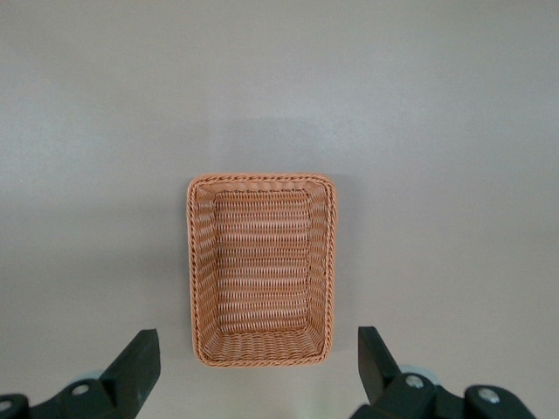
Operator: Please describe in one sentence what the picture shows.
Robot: The picture shows an empty, rectangular, orange-brown woven basket on a plain pale surface, with black gripper fingers at the lower edge.
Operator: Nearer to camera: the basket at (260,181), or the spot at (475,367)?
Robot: basket at (260,181)
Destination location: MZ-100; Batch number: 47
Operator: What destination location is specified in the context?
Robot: MZ-100
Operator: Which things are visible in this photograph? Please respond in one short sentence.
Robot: A woven basket, a plain pale surface and two black gripper fingers are visible.
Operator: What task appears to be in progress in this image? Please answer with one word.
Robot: Unclear
